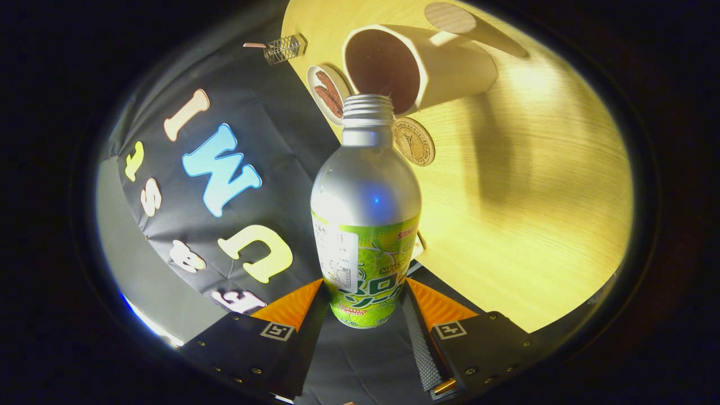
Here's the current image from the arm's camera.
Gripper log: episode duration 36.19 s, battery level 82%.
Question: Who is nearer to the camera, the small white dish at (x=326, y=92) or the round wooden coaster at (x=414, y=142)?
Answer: round wooden coaster

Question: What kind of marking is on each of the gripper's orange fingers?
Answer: Each finger has a small square black-and-white marker on it.

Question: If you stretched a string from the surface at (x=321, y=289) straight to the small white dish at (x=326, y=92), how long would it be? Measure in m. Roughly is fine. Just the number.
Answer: 0.47

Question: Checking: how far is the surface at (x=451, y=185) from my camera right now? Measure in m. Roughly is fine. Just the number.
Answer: 0.28

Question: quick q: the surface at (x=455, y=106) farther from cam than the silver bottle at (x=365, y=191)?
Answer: Yes.

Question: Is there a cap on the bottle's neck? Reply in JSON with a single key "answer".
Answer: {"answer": "no"}

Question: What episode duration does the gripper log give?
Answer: The log gives an episode duration of 36.19 s.

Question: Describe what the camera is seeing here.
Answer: A gripper with orange and black fingers is around a silver bottle with a bright green label. Behind it is a light wooden table with a cylindrical container lying on its side and some small round items. To the left, colourful cut-out letters are spread over a dark surface.

